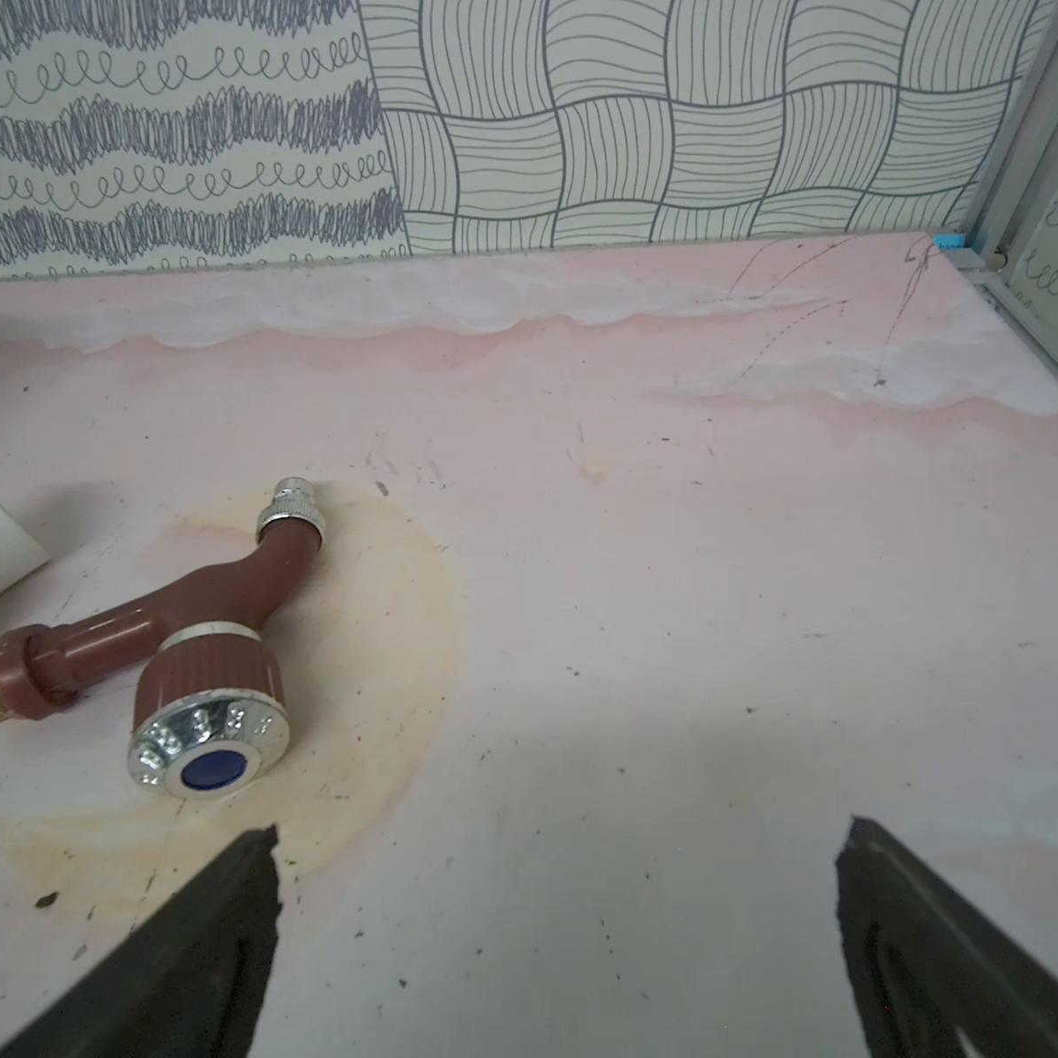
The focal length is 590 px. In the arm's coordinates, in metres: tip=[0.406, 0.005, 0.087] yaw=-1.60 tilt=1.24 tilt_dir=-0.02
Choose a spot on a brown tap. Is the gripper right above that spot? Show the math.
Brown tap: at (209, 725)
Spot straight below the gripper: (562, 953)
Error right in the picture ≈ -0.090 m
Error up in the picture ≈ 0.038 m
Picture right, in the arm's axes = (cos(yaw), sin(yaw)) = (cos(-1.60), sin(-1.60)) = (-0.029, -1.000)
Picture up, in the arm's axes = (-sin(yaw), cos(yaw)) = (1.000, -0.029)
Move = error right × picture right + error up × picture up = -0.090 × (-0.029, -1.000) + 0.038 × (1.000, -0.029) = (0.041, 0.089) m
Target = tip + move = (0.406, 0.005) + (0.041, 0.089) = (0.447, 0.094) m
Distance to move = √(0.041² + 0.089²) = 0.098 m
Lined up (within 0.02 m)? 0.098 ≥ 0.02, so no
